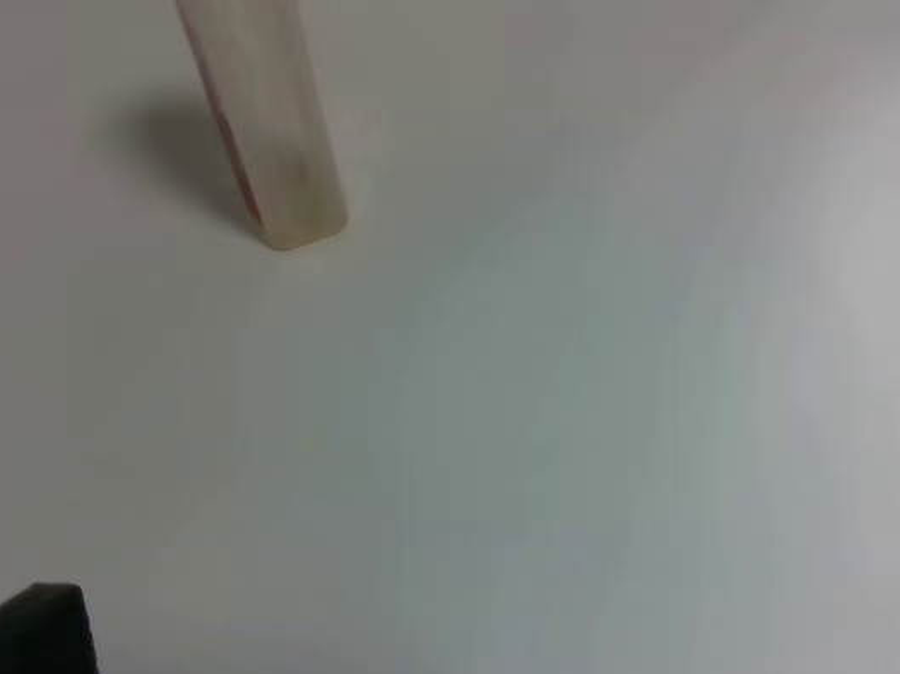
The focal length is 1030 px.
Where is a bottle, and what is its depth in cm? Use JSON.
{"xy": [248, 43], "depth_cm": 40.9}
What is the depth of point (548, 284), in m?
0.511
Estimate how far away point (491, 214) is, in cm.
54.2
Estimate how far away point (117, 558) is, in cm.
42.1
